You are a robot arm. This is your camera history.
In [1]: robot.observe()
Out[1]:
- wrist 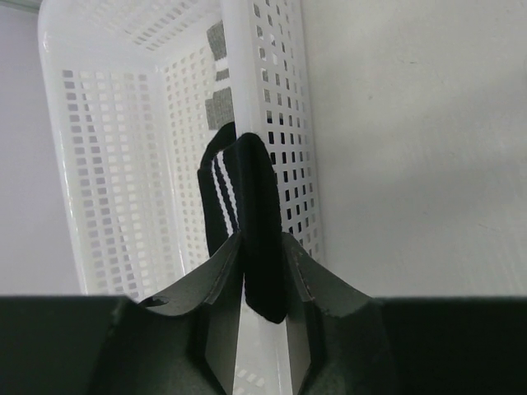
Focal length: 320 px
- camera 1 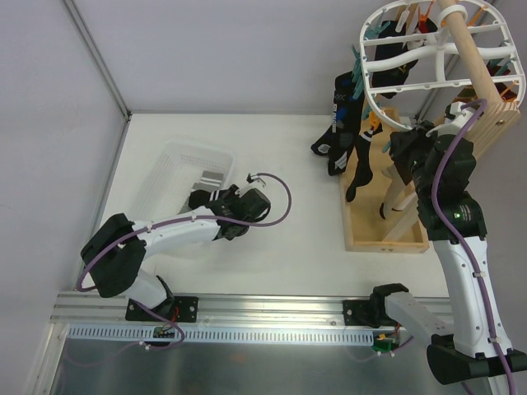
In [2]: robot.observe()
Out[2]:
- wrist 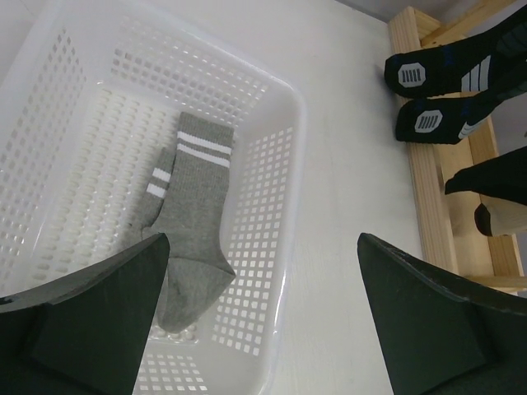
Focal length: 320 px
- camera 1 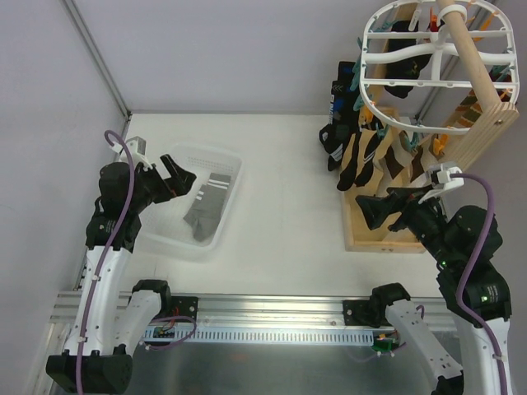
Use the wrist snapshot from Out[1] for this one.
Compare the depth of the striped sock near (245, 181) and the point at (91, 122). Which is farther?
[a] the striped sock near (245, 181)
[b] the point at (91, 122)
[b] the point at (91, 122)
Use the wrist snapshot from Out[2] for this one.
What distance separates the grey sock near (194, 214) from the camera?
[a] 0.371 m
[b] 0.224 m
[a] 0.371 m
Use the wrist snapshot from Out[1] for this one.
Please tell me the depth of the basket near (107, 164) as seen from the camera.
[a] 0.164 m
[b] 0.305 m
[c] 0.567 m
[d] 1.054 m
[b] 0.305 m
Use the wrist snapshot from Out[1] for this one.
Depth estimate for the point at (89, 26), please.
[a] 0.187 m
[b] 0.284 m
[b] 0.284 m
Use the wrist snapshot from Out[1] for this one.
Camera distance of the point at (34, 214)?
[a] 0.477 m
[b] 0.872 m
[a] 0.477 m
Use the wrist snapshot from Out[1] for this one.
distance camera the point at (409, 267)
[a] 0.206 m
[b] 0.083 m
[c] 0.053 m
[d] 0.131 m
[a] 0.206 m
